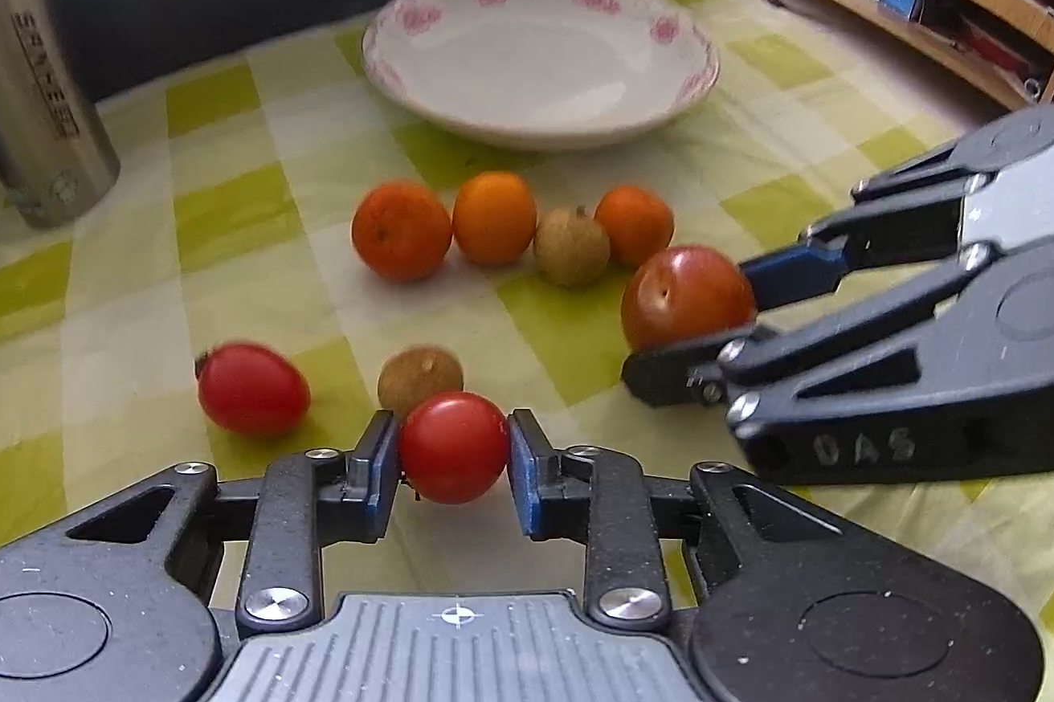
Input: In this gripper camera view, is the small brown round fruit at 572,247 narrow enough to fit between fingers that open to 5 centimeters? (yes/no)
Output: yes
Input: Compared with the small brown round fruit at 572,247, is the white floral plate at 549,59 farther from the camera or closer to it?
Output: farther
Input: Seen from the camera, does the white floral plate at 549,59 have to move closer or farther to get over to the large red tomato at 688,291?
Output: closer
Input: In the image, going from the small brown round fruit at 572,247 to the white floral plate at 549,59, is the direction up or down?
Output: up
Input: If someone slid the large red tomato at 688,291 over to the white floral plate at 549,59, would it travel up or down in the frame?
Output: up
